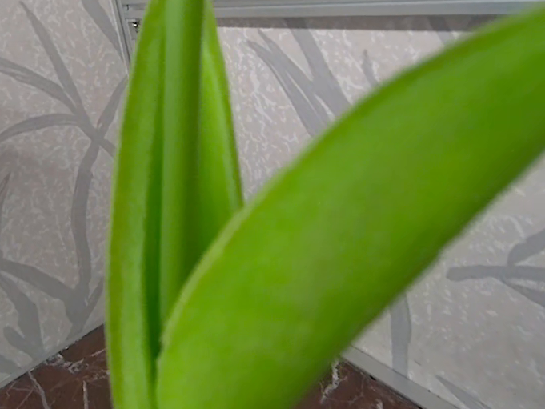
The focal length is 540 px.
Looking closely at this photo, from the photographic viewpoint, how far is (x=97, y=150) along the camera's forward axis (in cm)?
78.0

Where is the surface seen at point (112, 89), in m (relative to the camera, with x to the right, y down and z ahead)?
(-0.244, -0.163, 0.773)

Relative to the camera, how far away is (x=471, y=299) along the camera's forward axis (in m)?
0.562

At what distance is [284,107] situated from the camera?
627 millimetres

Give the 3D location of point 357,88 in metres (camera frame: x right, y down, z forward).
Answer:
(0.078, -0.109, 0.546)

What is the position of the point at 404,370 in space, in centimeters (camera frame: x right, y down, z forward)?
(13.5, 16.6, 66.6)

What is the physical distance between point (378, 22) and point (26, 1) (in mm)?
460

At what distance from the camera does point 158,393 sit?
2.94 inches

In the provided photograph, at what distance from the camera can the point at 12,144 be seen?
0.687 m

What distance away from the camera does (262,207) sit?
2.66 inches

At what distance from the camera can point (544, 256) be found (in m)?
0.493

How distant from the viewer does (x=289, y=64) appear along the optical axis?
0.593 metres

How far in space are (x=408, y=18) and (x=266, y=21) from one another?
0.170m

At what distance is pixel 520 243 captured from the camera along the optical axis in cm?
50.1
